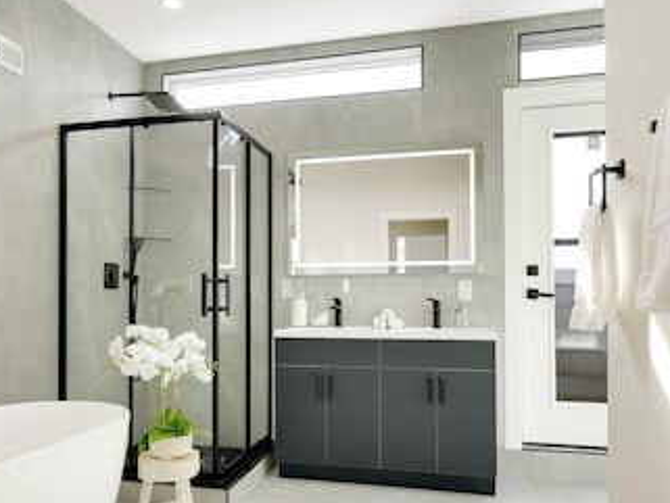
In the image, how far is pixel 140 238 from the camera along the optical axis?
12.3 feet

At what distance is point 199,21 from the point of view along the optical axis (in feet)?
12.4

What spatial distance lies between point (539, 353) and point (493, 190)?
1066mm

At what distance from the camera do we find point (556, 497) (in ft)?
11.4

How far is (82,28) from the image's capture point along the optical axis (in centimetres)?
361

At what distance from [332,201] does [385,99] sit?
29.7 inches

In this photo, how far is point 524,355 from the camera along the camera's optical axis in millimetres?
3913

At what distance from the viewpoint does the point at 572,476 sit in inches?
148

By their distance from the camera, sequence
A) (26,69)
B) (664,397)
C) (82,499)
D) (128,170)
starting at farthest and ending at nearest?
(128,170) → (26,69) → (82,499) → (664,397)

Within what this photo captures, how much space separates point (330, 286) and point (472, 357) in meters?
1.08

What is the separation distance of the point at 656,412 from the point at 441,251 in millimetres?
2428

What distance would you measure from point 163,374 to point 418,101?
2.48m

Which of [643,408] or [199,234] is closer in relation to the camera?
[643,408]

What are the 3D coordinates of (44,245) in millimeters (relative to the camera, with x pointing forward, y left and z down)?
(3207, 1629, -33)

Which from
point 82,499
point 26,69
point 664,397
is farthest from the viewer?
point 26,69

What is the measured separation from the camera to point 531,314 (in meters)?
3.92

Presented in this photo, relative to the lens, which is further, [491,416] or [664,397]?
[491,416]

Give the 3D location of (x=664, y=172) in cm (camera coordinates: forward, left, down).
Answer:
(122, -61, -14)

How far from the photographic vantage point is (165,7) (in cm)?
357

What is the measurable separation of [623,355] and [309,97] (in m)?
2.89

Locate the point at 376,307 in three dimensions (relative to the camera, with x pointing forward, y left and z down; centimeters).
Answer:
(405, -26, 39)

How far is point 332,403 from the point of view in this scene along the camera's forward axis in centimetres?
361
